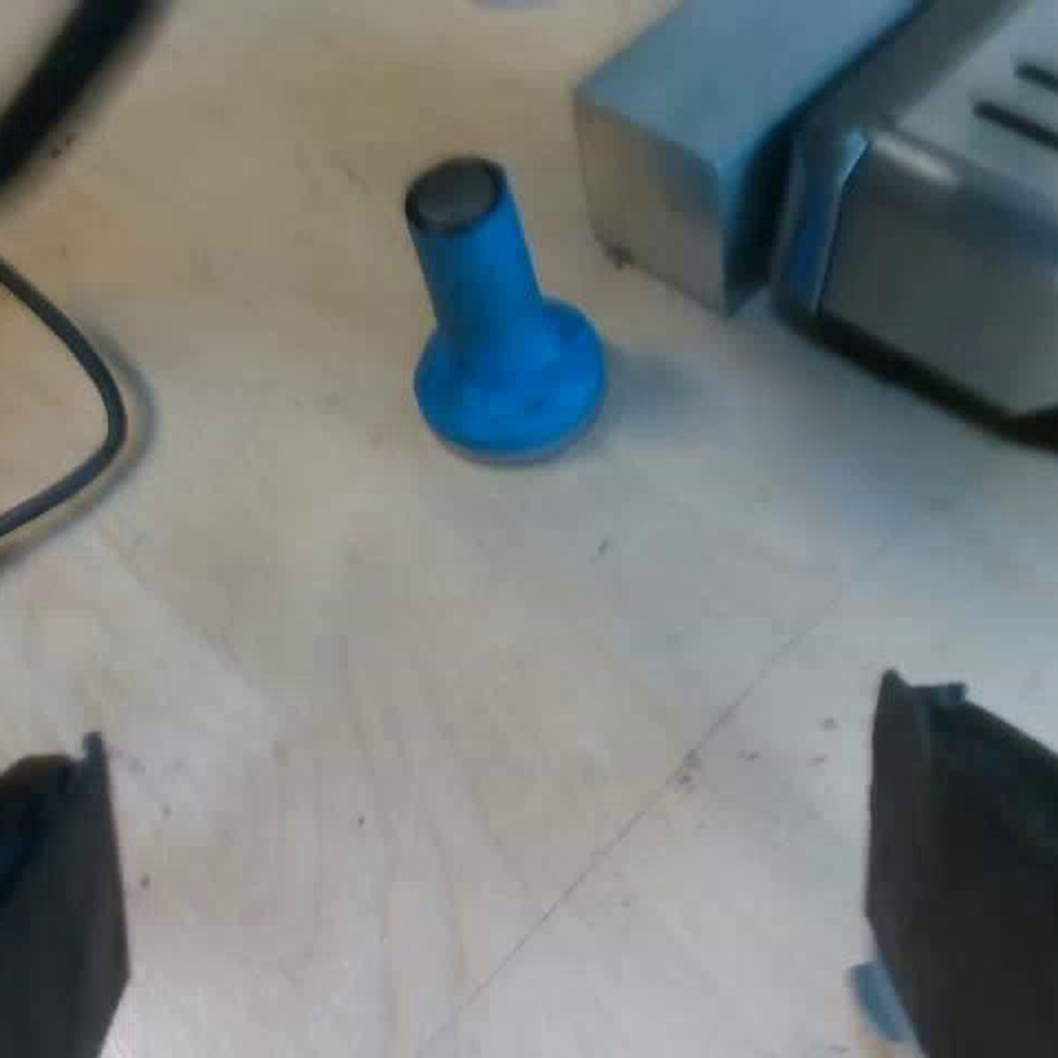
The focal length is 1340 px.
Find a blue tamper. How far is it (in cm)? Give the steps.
Location: (510, 375)
Opposite edges: (499, 166), (514, 461)
Span in the image = √((514 − 499)² + (461 − 166)²) = 295 px
Actual span ≈ 7.5 cm
Depth = focal length × actual span / span in the image = 1340 × 7.5 / 295 = 34.1 cm
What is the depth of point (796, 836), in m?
0.286
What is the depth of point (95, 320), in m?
0.420
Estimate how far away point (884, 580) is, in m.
0.314
